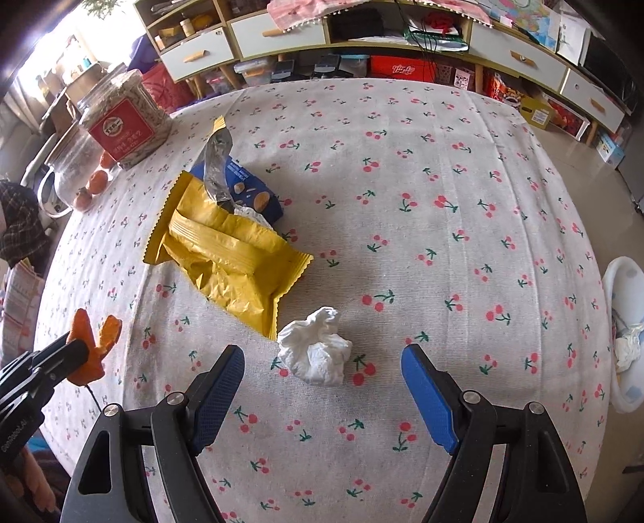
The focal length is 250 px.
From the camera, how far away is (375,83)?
0.737 feet

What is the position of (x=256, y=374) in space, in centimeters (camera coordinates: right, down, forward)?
(-4.0, 5.4, 13.6)

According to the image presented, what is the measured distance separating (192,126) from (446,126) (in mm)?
303

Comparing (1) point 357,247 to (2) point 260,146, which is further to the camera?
(2) point 260,146

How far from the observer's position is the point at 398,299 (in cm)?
14.0

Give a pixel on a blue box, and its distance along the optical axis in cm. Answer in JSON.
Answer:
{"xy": [251, 193], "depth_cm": 15.4}

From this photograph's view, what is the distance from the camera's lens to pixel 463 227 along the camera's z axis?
14.8 cm

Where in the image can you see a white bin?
(626, 334)

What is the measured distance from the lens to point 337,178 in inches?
6.99

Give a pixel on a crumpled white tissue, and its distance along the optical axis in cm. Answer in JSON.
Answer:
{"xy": [315, 346], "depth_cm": 12.0}

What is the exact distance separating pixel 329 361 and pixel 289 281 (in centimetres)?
4.8

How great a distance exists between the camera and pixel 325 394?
127 millimetres

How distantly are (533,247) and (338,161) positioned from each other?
6.66 inches

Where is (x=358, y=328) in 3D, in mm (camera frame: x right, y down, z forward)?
(20, 26, 138)

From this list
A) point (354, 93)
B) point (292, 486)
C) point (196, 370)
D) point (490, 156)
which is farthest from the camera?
point (354, 93)

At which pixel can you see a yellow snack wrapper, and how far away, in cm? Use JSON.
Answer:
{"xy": [230, 258], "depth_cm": 13.2}

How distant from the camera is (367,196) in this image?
167mm

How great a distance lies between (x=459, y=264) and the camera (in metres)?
0.14

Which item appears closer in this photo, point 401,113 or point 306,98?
point 401,113

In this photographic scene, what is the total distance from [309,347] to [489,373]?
0.11 metres

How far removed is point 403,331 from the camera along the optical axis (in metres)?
0.13
